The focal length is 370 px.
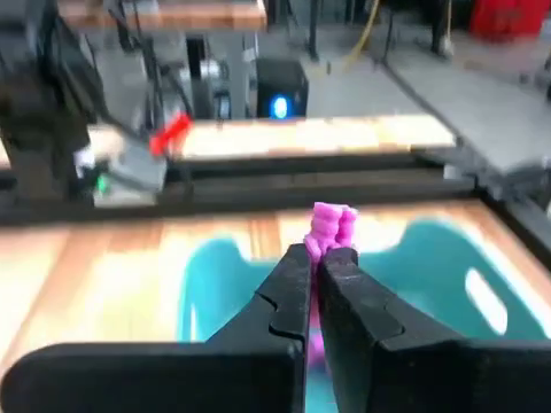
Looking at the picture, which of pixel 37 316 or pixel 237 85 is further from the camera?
pixel 237 85

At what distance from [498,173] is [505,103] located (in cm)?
293.5

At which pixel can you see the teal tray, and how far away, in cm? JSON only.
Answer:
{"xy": [437, 270], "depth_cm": 21.6}

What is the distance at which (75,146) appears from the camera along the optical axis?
0.278 m

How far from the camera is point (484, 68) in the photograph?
11.063 ft

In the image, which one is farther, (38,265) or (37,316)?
(38,265)

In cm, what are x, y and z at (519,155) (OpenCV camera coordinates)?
(136.6, -28.5, 203.7)

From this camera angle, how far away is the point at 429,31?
404.8cm

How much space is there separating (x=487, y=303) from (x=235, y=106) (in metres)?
1.327

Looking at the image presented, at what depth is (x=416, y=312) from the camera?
6.7cm

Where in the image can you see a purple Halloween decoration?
(330, 227)

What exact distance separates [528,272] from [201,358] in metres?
0.294

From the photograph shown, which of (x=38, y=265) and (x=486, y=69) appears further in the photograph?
(x=486, y=69)

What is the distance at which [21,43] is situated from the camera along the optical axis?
21.3 cm

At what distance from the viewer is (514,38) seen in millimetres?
3644

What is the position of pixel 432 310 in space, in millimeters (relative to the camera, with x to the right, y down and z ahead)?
(95, 63, 223)

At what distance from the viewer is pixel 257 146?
0.421m

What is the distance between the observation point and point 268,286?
0.257 ft

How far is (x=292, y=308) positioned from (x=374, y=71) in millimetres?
3552
